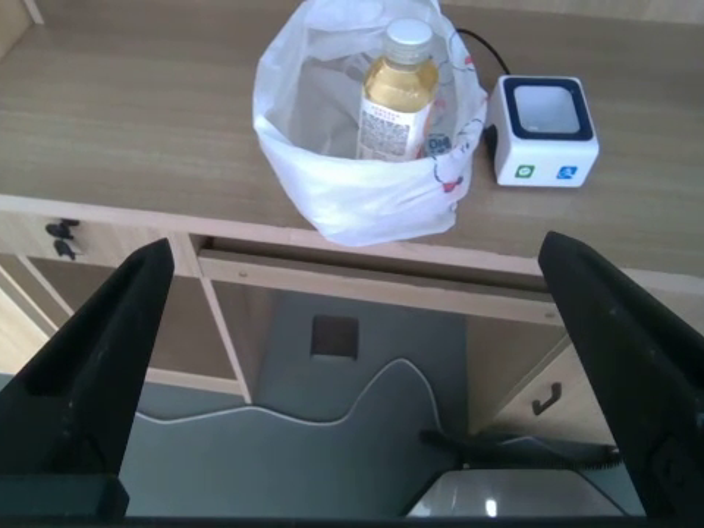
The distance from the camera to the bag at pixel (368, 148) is 19 in.
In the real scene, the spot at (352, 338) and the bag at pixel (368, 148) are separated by 31 in, point to point.
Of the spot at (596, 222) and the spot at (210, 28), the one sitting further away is the spot at (210, 28).
